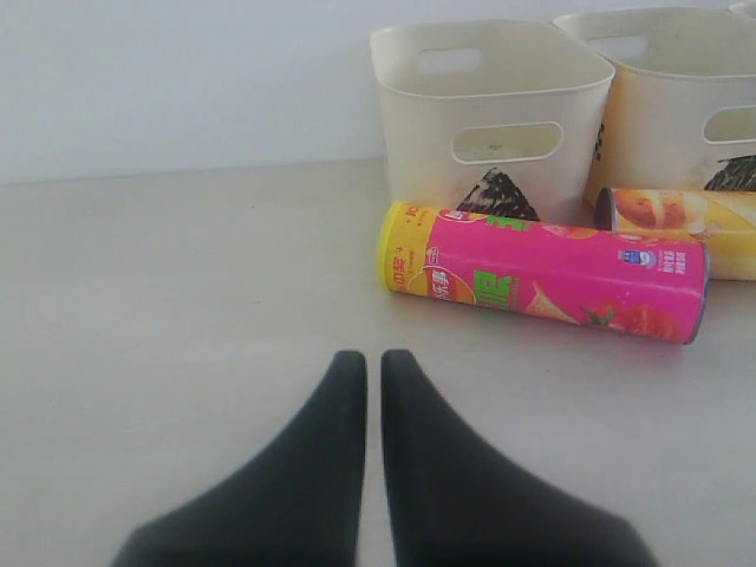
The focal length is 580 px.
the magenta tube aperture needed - 63 mm
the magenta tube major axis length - 209 mm
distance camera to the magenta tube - 380 mm
